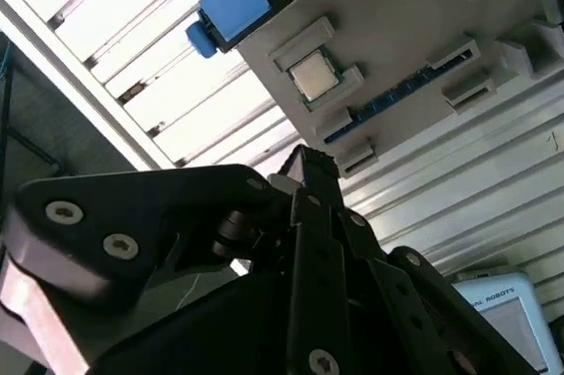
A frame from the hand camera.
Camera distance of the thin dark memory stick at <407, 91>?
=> About 12.8in
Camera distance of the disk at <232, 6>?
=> About 6.9in
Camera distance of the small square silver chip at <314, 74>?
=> About 13.1in
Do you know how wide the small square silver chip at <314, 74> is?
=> About 1.3in
